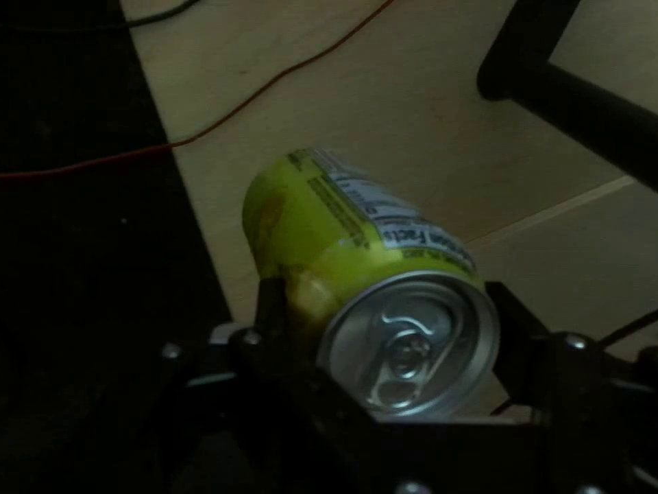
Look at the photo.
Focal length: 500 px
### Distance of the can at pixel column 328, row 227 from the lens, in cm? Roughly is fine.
16 cm.

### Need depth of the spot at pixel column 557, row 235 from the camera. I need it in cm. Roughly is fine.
That's 60 cm.

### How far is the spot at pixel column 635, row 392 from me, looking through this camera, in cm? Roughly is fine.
Maybe 12 cm.

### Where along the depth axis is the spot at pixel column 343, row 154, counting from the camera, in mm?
It's roughly 470 mm from the lens.

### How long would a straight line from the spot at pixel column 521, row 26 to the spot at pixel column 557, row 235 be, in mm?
It's about 251 mm.

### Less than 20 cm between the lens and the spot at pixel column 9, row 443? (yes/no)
No

